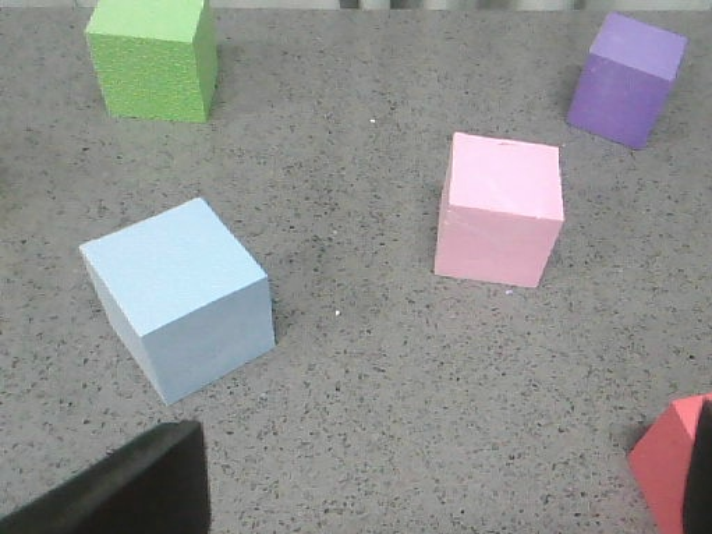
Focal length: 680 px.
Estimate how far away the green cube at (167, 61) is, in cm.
43.2
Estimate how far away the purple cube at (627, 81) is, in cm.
45.6
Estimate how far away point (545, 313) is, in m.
0.399
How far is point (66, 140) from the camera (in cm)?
42.8
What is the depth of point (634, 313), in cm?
40.8
